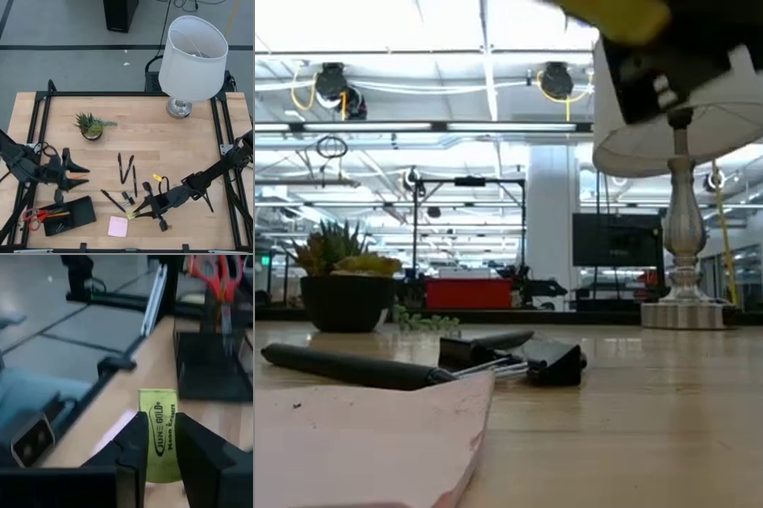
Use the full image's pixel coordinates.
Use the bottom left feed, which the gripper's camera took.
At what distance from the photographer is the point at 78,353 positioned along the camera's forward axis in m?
1.942

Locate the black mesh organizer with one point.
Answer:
[214, 360]

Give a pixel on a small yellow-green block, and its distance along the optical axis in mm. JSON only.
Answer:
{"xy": [157, 413], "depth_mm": 109}

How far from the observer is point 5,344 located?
6.804 ft

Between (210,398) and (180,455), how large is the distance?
22.7 cm

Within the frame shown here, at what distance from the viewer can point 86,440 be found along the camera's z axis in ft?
0.840

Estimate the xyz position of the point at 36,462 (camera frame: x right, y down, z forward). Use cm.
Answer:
(-8.7, 7.9, 22.4)

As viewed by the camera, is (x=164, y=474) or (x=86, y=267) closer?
(x=164, y=474)

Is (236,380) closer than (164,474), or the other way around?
(164,474)

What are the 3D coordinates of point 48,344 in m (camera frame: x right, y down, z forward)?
(-0.697, -0.332, 2.085)

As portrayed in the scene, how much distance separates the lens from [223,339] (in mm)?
347

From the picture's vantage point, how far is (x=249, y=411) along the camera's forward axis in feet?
0.917

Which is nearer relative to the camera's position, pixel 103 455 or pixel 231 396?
pixel 103 455

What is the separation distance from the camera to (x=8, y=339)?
7.046ft

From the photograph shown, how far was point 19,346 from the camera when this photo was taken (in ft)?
6.781

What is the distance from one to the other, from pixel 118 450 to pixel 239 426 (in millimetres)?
238

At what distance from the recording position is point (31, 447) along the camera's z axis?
214 mm

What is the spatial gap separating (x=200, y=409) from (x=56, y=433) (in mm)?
177

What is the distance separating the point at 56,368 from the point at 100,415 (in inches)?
61.49
